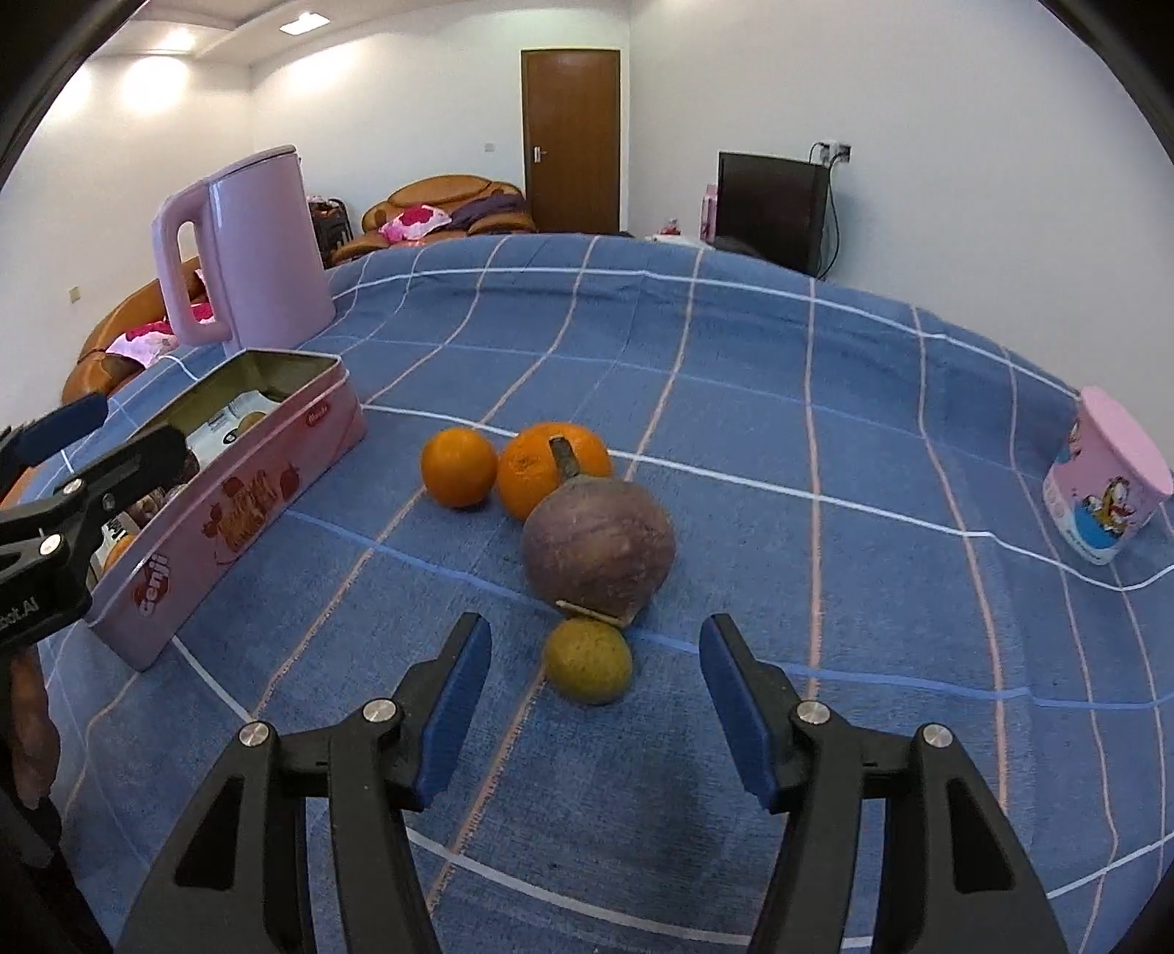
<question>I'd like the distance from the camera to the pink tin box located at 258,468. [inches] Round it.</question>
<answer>I'd estimate 7 in.</answer>
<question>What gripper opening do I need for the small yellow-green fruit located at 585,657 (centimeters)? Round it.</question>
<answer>The small yellow-green fruit located at 585,657: about 3 cm.</answer>
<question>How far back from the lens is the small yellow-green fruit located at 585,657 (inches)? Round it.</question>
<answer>Depth: 5 in.</answer>
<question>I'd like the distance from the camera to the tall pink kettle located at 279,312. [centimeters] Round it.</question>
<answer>34 cm.</answer>
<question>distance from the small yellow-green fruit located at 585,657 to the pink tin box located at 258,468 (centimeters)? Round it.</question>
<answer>They're about 18 cm apart.</answer>
